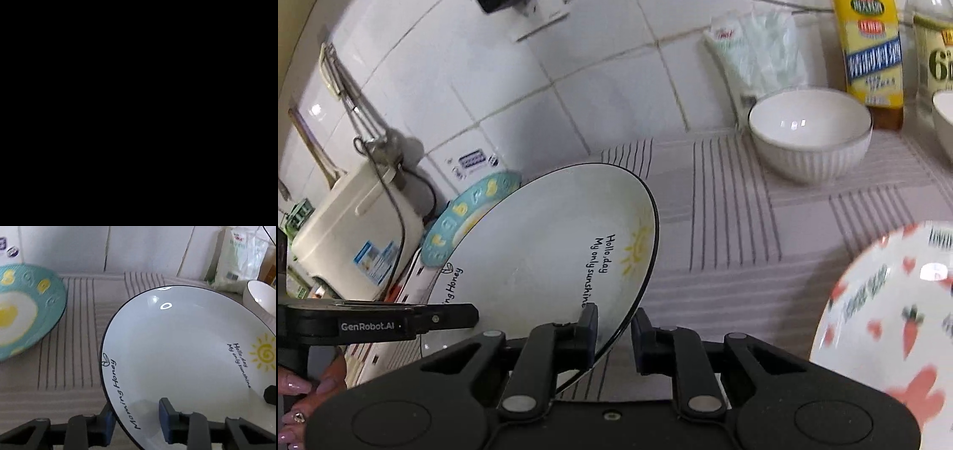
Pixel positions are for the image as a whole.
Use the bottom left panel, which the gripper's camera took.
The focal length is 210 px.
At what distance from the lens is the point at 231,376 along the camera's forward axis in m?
0.20

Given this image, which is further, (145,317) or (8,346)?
(8,346)

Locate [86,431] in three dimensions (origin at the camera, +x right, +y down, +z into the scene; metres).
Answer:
(-0.021, 0.038, 0.080)

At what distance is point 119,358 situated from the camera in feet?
0.56

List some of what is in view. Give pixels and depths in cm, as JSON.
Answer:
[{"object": "desk", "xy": [76, 338], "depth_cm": 27.0}, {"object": "white plate", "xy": [190, 361], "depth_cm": 20.2}]

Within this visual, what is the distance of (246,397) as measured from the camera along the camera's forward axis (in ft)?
0.62

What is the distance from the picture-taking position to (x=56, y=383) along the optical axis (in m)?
0.22

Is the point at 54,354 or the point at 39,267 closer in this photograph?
the point at 54,354

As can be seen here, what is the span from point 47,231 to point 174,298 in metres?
0.24

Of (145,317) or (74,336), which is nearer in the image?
(145,317)

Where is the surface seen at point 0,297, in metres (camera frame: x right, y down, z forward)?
(-0.217, -0.068, 0.285)

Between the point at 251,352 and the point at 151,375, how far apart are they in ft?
0.39

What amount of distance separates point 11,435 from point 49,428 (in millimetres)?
18

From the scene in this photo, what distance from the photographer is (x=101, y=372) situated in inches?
6.01

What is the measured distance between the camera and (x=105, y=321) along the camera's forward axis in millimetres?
300

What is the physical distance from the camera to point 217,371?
202 millimetres

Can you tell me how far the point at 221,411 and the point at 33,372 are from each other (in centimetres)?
20.5

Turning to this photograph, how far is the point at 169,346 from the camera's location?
0.20 metres
